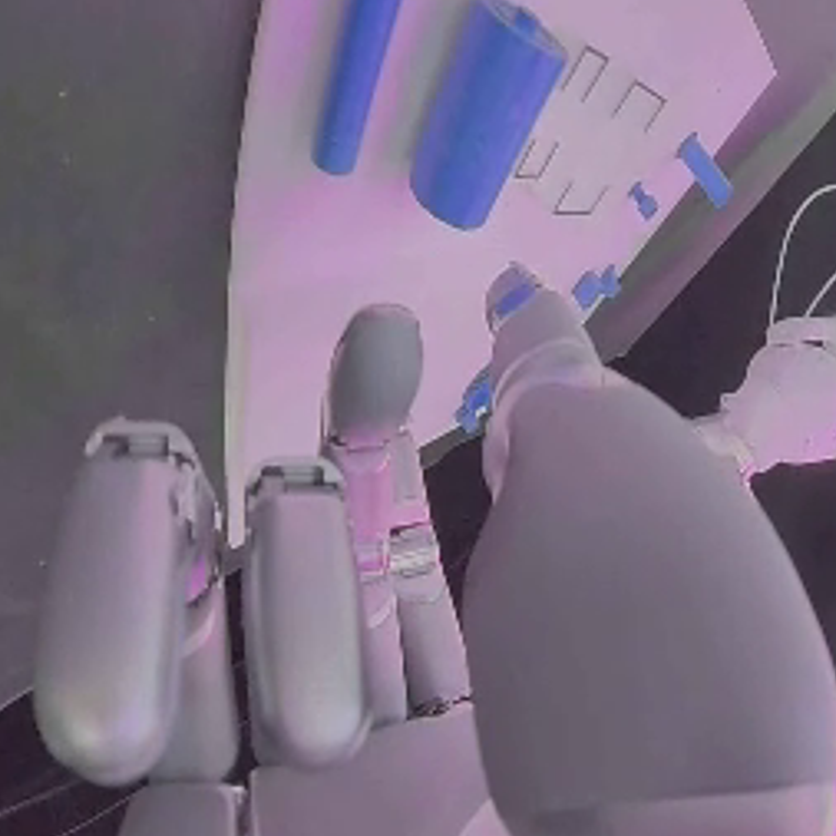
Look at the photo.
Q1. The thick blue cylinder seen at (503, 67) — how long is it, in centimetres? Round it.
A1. Tip to tip, the thick blue cylinder seen at (503, 67) measures about 6 centimetres.

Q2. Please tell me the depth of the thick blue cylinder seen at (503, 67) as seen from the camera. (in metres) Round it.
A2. In camera coordinates, the thick blue cylinder seen at (503, 67) has a depth of 0.11 metres.

